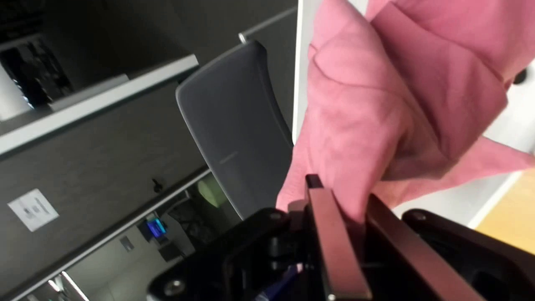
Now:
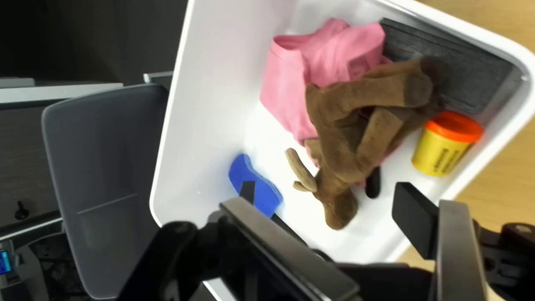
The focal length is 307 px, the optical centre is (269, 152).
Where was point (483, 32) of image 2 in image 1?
out of view
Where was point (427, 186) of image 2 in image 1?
out of view
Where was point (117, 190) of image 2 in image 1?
[245, 143]
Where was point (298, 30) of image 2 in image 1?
out of view
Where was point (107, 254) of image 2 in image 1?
[251, 196]
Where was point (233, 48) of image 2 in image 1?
out of view
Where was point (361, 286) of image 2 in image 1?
on the gripper
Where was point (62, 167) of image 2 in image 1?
[201, 134]
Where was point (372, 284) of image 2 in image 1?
on the gripper
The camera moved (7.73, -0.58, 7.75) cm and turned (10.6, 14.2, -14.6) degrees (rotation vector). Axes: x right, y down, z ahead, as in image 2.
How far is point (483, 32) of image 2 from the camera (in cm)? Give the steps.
In image 1: out of view, so can't triangulate
Depth ≈ 16.3 cm
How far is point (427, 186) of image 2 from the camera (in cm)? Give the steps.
In image 1: out of view, so can't triangulate
Depth ≈ 34.4 cm
